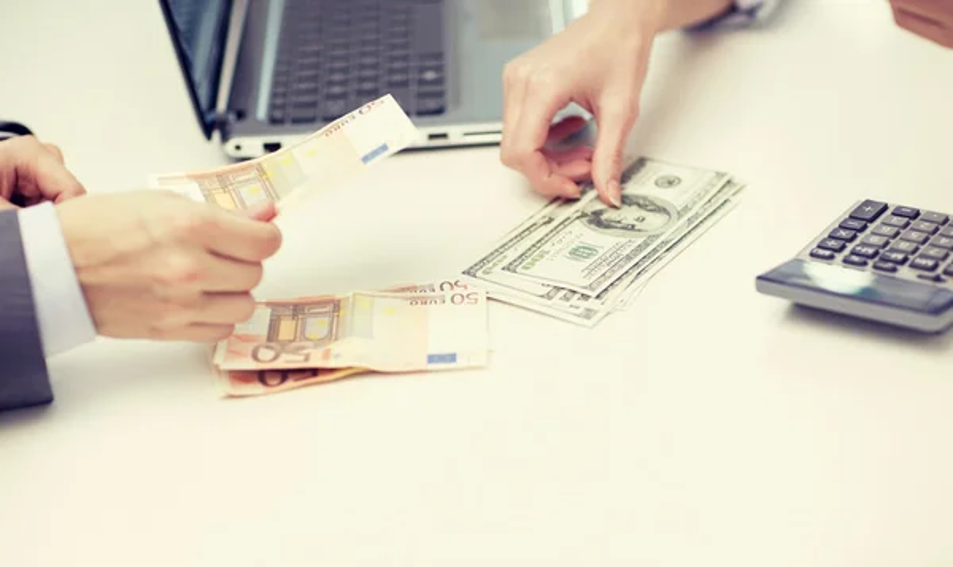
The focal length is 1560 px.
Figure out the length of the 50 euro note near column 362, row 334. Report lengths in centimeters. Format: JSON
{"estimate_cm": 13.8}
